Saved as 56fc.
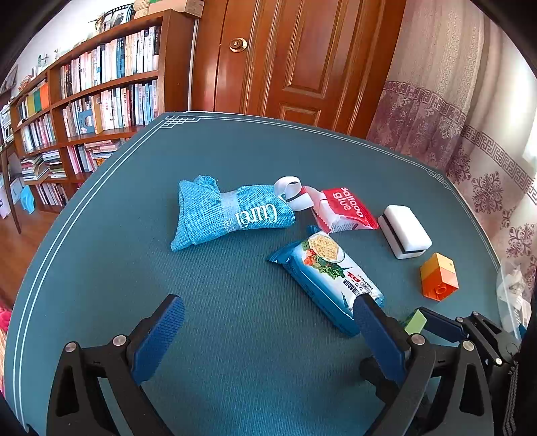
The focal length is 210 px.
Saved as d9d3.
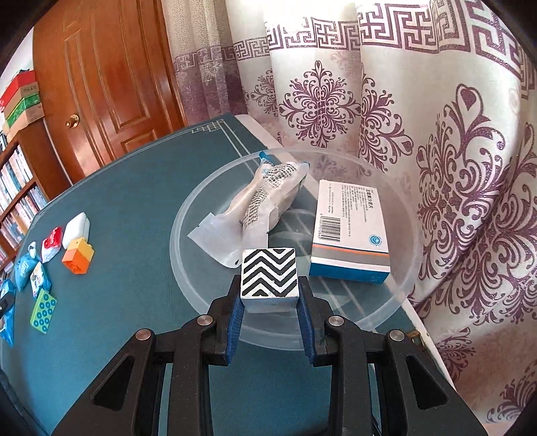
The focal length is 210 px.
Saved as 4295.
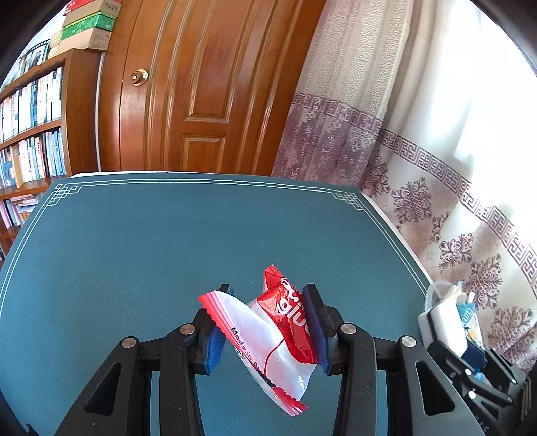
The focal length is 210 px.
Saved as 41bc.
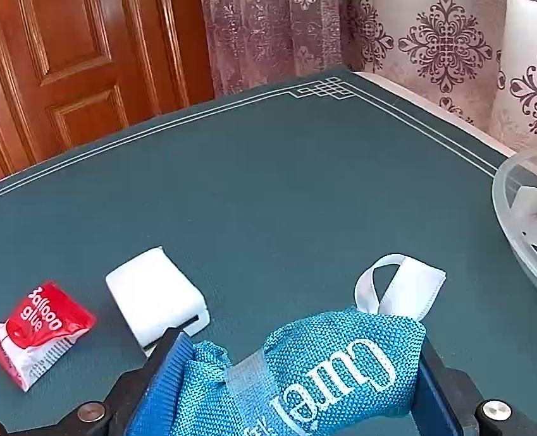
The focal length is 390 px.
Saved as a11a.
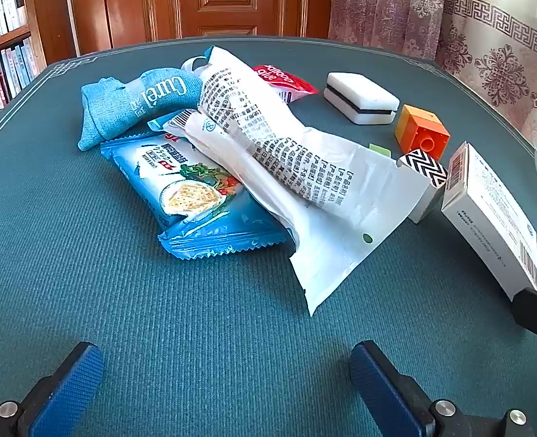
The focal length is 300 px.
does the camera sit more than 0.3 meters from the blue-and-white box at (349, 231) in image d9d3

nope

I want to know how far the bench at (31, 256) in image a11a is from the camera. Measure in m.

0.127

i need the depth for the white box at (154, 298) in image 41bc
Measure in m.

0.217

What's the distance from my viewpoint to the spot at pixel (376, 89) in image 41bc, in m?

0.489

